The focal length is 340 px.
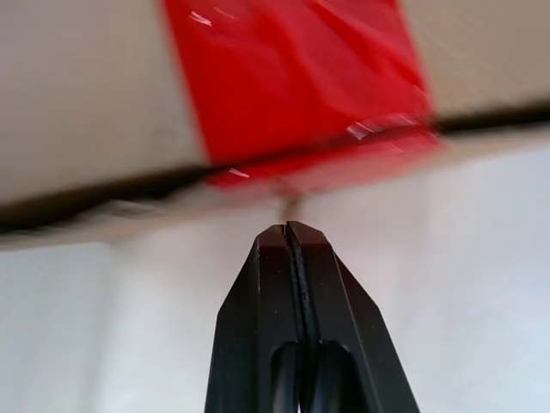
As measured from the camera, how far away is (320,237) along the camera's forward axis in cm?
8.1

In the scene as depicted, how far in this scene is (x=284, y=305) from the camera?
0.207ft

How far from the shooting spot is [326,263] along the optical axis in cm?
7.1

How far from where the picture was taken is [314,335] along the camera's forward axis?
5.9 cm
